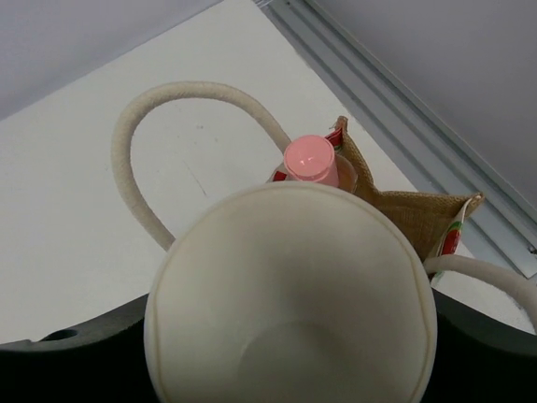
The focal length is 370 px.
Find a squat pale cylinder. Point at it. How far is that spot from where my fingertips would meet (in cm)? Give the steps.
Where the fingertips would meet: at (300, 268), depth ≈ 14.9 cm
Squat pale cylinder: at (289, 318), depth ≈ 8.4 cm
Ahead = object depth − fingertip depth = 8.4 − 14.9 = -6.5 cm
Right of the fingertips ≈ -0.2 cm
Down from the fingertips ≈ 0.4 cm
Distance = √(ahead² + right² + down²) = √((-6.5)² + (-0.2)² + 0.4²) = 6.5 cm
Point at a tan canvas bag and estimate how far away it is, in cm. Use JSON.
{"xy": [410, 210], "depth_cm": 25.5}
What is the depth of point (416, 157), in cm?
44.9
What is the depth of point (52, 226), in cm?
46.9
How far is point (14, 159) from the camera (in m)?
0.528
